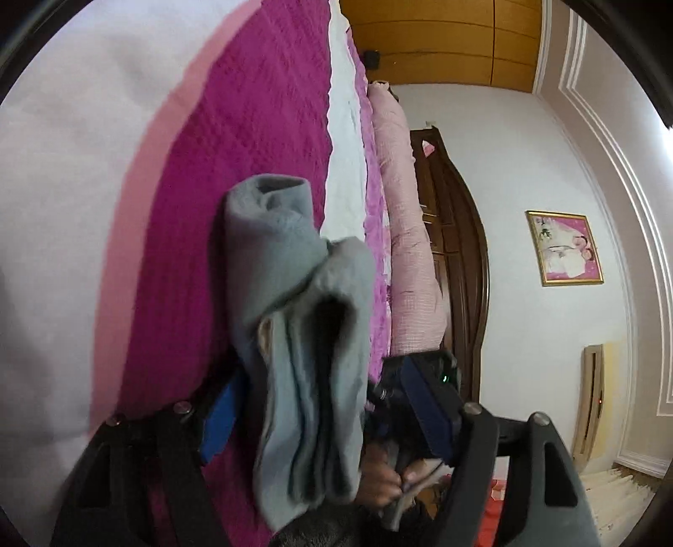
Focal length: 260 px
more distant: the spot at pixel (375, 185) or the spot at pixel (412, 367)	the spot at pixel (375, 185)
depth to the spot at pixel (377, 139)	1164 mm
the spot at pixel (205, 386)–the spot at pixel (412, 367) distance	86 mm
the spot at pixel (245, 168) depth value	123 mm
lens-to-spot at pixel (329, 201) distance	273 mm
